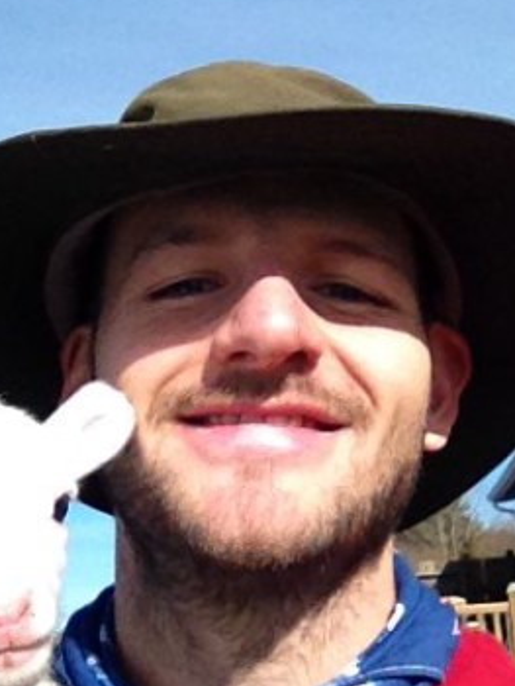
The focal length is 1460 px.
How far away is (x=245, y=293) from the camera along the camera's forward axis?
9.87 feet

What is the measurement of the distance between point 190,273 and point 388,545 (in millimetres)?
723

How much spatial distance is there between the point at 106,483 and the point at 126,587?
0.78 feet

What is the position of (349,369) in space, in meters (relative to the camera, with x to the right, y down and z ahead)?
(0.19, 0.05, 2.99)

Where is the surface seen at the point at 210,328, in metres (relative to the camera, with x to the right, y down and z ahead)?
(-0.10, -0.03, 3.04)

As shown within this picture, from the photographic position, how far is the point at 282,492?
2890 mm

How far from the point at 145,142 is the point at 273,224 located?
329 mm

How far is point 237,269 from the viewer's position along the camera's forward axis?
3076 mm

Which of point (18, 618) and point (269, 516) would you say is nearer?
point (18, 618)

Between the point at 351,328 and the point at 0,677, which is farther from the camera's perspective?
the point at 351,328

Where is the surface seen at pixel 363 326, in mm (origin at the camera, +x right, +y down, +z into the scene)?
(222, -35, 3071)

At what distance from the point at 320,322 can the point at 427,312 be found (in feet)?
1.87

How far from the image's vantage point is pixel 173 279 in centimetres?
313

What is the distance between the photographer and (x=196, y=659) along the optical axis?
3038 mm

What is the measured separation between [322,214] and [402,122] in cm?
28

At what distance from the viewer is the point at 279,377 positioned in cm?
294

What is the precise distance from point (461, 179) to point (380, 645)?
105 centimetres

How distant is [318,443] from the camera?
9.71ft

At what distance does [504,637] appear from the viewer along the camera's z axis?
16.1m

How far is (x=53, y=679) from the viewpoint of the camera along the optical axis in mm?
2965

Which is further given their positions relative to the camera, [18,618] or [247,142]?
[247,142]
